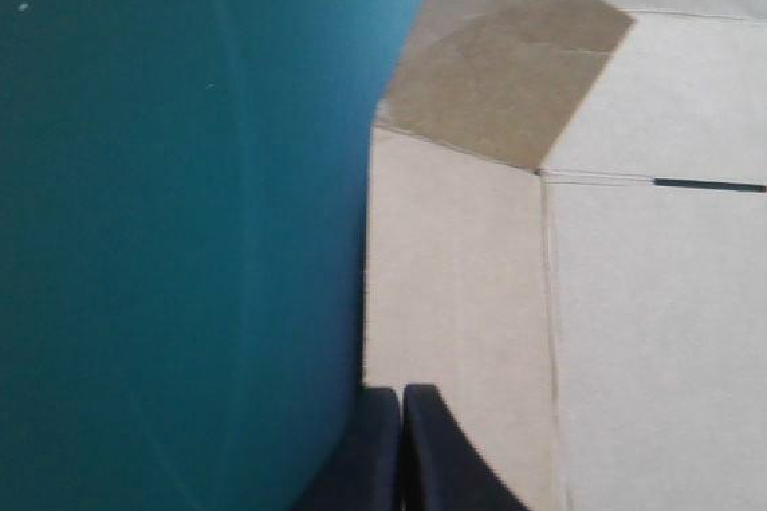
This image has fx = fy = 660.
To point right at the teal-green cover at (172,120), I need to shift 4 inches to the left and 1 inch up.
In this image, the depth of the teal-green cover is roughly 13 inches.
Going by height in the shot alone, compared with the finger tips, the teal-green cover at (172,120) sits higher.
